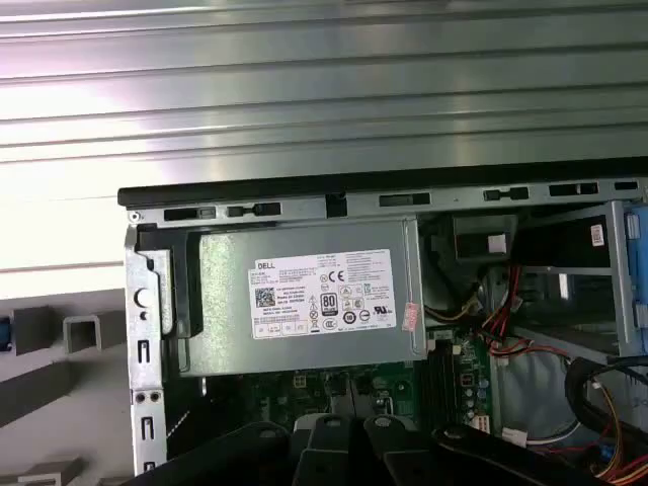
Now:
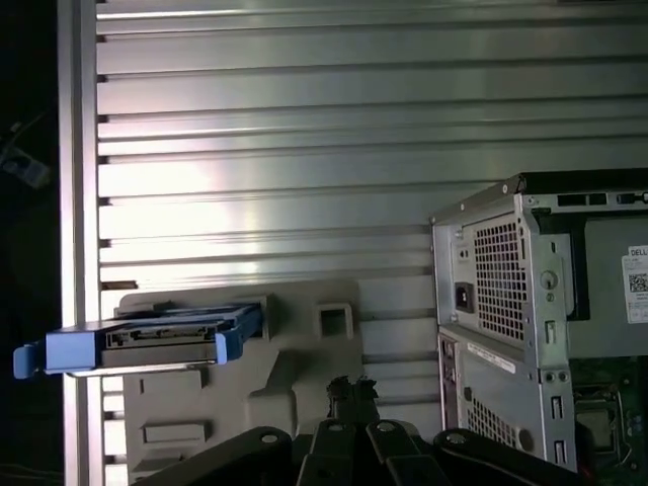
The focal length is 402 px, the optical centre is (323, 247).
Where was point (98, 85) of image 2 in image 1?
out of view
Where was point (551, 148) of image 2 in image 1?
[335, 150]
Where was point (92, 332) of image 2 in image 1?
out of view
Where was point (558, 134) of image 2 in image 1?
[343, 135]
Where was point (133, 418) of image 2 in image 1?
out of view
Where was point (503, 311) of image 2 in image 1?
hidden
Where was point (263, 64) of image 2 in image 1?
[41, 72]
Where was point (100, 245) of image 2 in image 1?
out of view
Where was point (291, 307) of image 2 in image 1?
[65, 317]
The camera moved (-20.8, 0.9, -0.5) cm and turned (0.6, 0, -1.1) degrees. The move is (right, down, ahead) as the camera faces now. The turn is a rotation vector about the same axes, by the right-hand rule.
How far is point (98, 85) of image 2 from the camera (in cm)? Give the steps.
Match in image 1: out of view, so can't triangulate
Depth ≈ 38.0 cm
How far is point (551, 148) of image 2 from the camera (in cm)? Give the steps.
Match in image 1: (335, 150)
Lens distortion: small
Corrected for the turn = (335, 150) rotated by (-0.6, 0, 1.1) degrees = (337, 155)
Parallax in x = 337 - 551 = -214 px
Pixels from centre = 337 - 323 = 14 px
Depth = (focal length × move right - pixels from centre × move ahead) / parallax = (402 × (-20.8) - 14 × (-0.5)) / (-214) = (-8361.6 - (-7)) / (-214) = -8354.6 / (-214) = 39.0 cm
